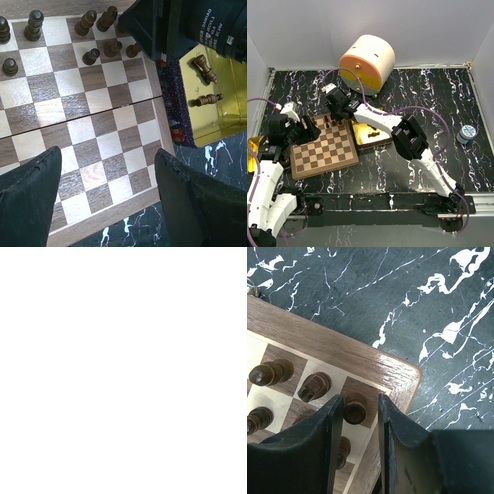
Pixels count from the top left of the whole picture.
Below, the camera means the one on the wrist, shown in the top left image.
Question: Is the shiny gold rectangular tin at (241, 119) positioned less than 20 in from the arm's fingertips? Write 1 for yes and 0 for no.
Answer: 1

